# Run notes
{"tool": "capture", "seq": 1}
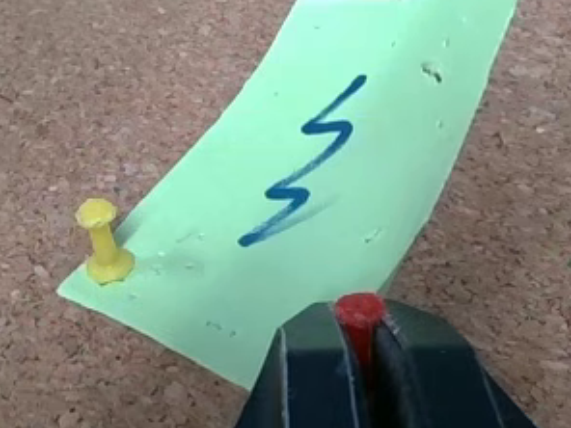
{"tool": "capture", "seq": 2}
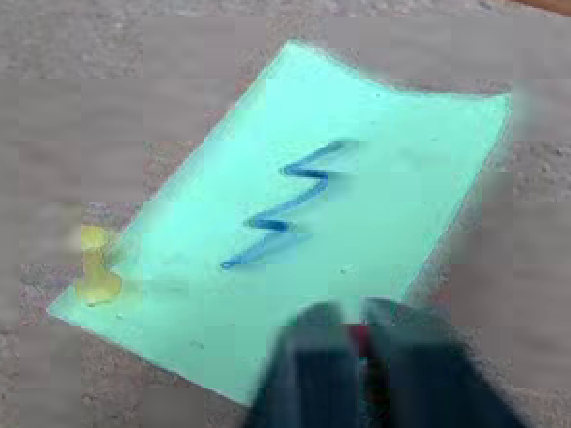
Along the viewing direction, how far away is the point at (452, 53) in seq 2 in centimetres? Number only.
19.5
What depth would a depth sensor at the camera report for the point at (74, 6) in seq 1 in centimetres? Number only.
18.6
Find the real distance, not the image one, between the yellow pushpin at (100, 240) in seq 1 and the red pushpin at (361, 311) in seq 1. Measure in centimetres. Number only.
4.6
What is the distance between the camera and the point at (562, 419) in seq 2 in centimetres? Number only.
11.8
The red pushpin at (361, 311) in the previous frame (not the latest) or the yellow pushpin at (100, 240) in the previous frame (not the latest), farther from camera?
yellow pushpin
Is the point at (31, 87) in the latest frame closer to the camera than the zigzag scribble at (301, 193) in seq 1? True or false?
false
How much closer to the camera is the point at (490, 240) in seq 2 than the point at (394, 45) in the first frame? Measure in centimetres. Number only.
2.4
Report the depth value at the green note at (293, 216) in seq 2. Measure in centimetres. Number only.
14.9
